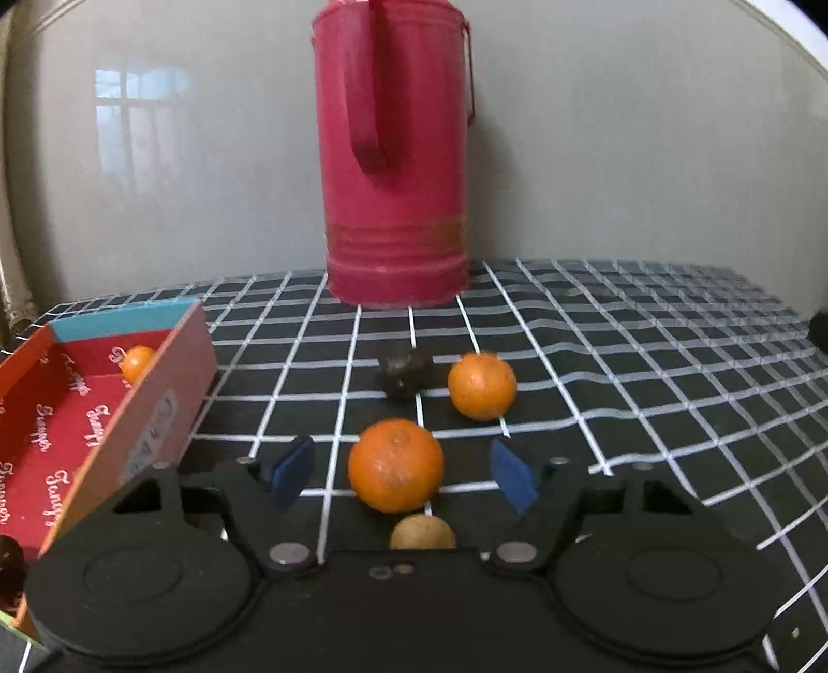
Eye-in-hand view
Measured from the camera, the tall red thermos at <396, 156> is 28.1 cm away.
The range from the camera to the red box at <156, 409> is 16.4 cm.
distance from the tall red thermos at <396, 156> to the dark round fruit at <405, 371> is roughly 17.7 cm
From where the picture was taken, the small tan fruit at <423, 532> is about 12.7 cm away.
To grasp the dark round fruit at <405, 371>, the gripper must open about 3.5 cm.
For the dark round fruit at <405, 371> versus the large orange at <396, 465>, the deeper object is the dark round fruit.
